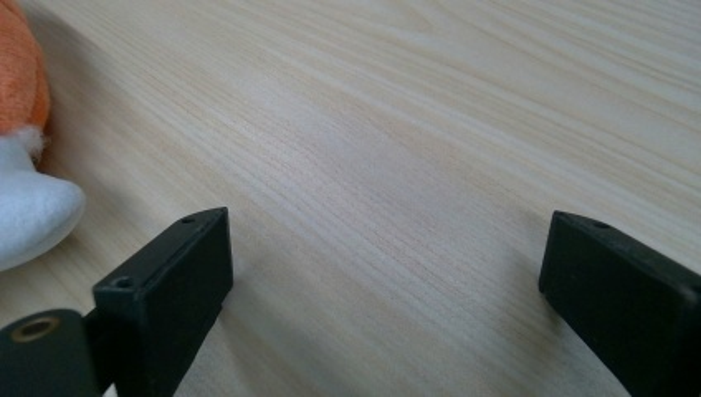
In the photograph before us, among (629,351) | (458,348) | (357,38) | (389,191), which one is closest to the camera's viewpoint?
(629,351)

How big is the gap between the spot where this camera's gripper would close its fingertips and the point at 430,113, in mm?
45

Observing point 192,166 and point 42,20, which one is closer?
point 192,166

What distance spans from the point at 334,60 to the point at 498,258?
9.5 centimetres

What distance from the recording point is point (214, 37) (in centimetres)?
14.9

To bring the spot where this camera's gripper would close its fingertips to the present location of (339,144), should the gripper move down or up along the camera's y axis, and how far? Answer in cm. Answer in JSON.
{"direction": "up", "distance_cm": 2.5}

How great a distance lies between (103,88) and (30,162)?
1.93 inches

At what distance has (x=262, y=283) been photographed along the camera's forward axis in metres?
0.101

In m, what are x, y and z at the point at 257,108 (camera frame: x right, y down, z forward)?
(-0.034, -0.033, 0.131)

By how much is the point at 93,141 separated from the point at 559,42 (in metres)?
0.183

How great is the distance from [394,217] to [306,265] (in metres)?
0.030

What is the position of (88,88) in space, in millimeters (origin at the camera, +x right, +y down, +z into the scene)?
(-100, -42, 136)

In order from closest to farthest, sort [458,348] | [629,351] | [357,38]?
[629,351], [458,348], [357,38]

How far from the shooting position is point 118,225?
0.109 meters

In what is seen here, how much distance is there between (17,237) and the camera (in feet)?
0.284

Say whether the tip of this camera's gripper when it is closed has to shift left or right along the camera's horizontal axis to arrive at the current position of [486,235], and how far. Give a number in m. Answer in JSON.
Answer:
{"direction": "right", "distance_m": 0.032}

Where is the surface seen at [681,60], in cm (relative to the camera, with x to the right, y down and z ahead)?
(13.2, -5.5, 14.2)

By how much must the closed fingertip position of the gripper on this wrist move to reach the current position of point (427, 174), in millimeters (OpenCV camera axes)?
(16, -14, 5)

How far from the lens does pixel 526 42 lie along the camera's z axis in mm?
147

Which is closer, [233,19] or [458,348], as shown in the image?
[458,348]

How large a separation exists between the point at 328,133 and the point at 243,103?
0.113 feet

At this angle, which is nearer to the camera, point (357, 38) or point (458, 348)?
point (458, 348)

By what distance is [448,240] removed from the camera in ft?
0.350

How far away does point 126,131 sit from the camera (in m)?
0.126

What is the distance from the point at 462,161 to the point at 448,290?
4.4cm

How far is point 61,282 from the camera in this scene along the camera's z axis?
0.331 ft

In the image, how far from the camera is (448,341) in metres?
0.094
